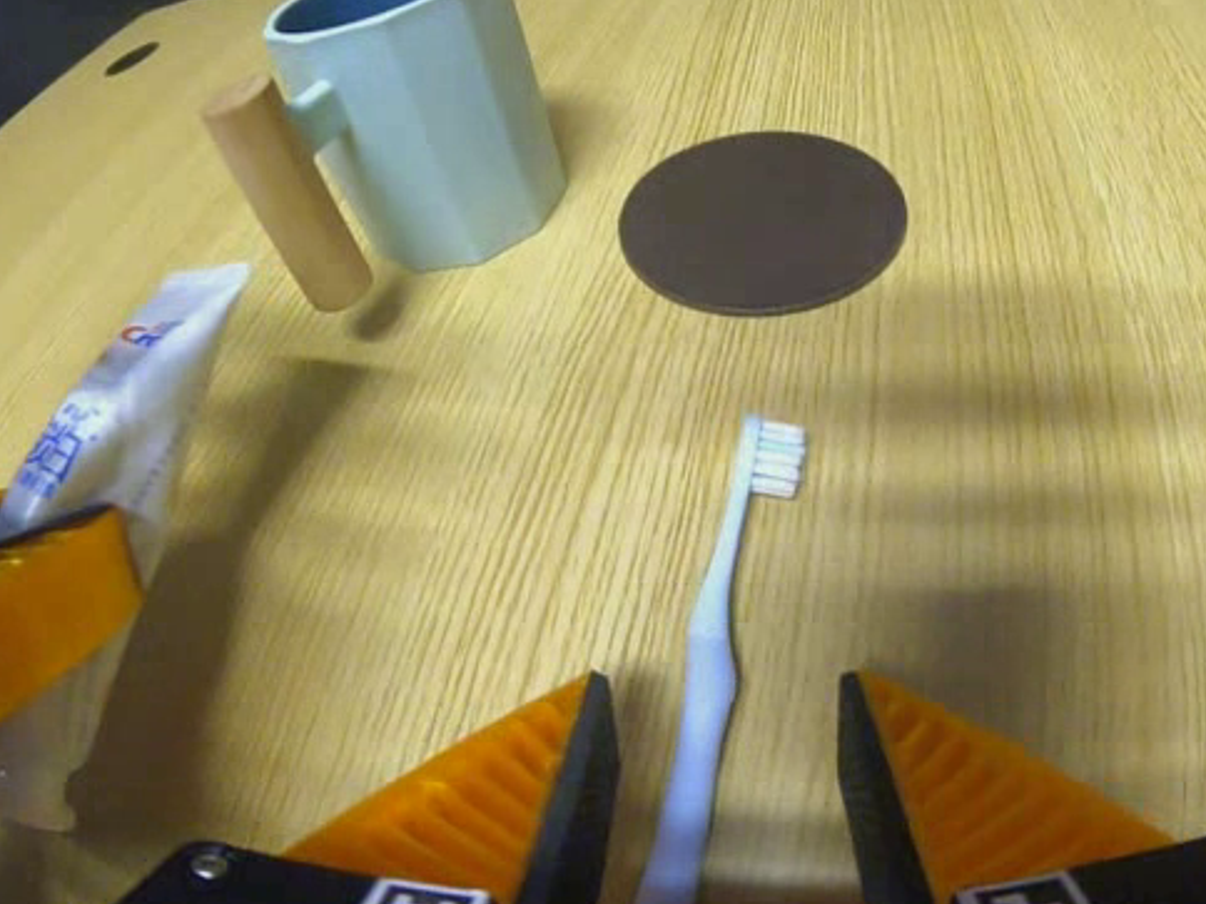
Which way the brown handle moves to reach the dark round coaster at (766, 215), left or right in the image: right.
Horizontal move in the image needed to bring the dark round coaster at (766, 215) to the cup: left.
